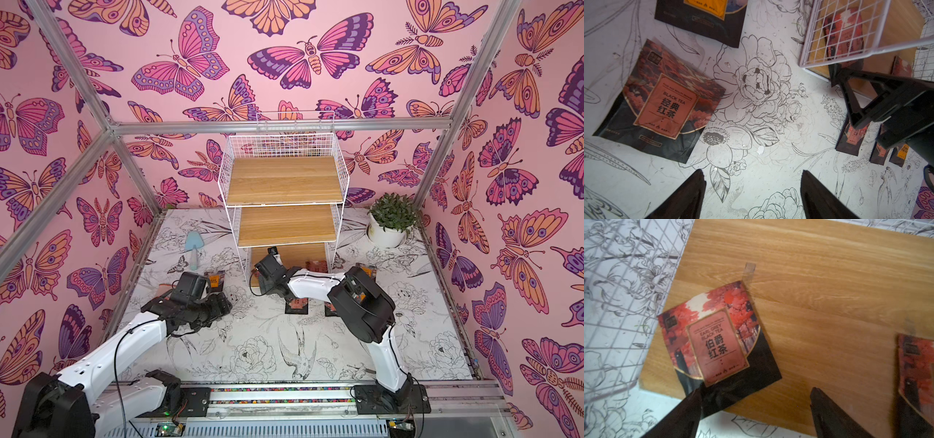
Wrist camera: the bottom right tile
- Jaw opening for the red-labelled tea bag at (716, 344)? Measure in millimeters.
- 38mm.
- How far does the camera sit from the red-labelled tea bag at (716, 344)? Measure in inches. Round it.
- 4in.
